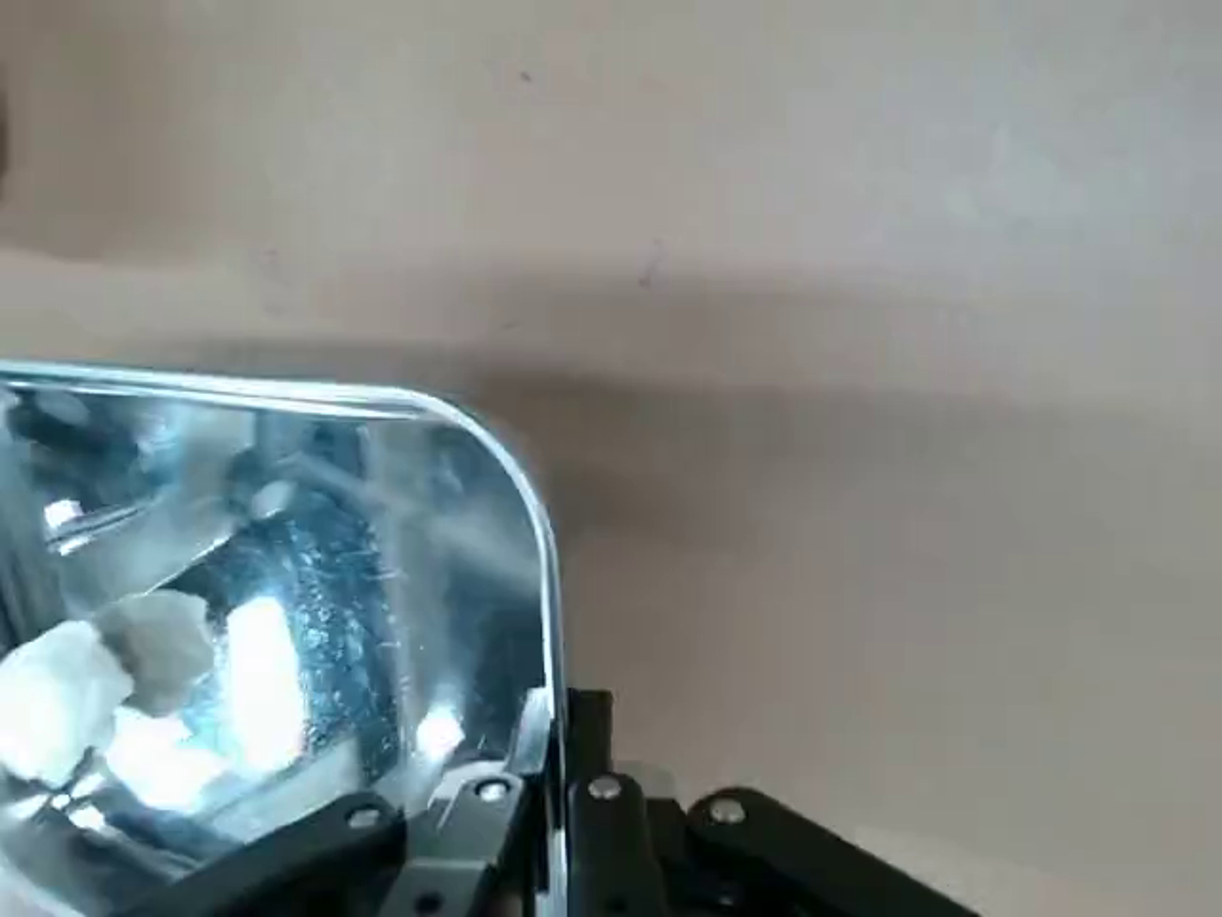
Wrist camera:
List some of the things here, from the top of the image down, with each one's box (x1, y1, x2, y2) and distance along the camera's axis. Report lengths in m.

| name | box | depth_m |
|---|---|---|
| white cotton ball | [94, 590, 214, 716] | 0.189 |
| white cotton ball | [0, 621, 134, 787] | 0.192 |

